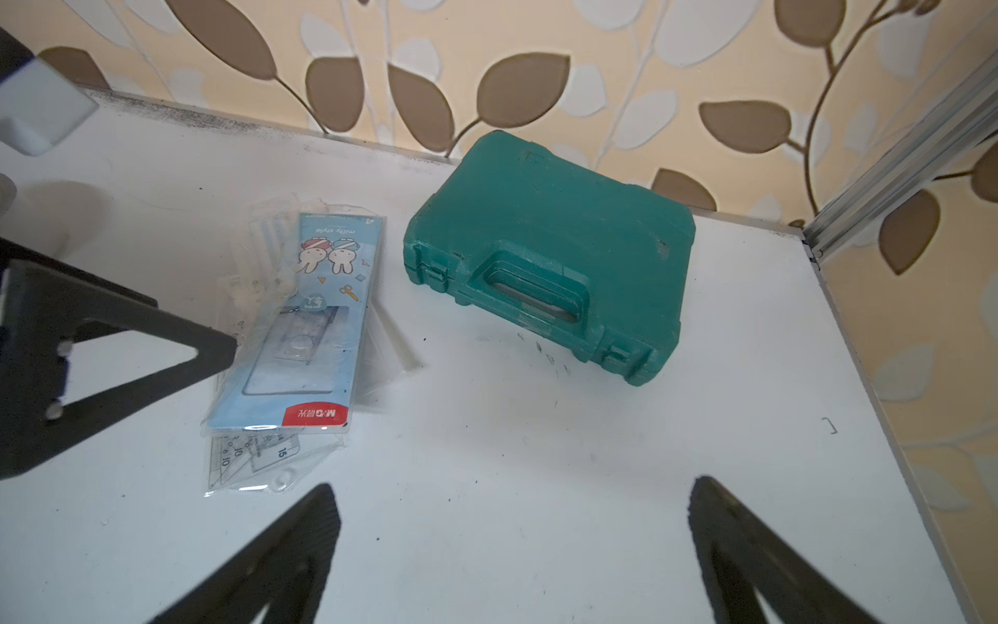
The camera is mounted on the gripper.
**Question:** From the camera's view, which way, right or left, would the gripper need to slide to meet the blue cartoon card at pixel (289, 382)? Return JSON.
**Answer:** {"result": "left"}

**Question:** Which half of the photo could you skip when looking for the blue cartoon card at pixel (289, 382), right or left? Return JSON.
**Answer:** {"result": "right"}

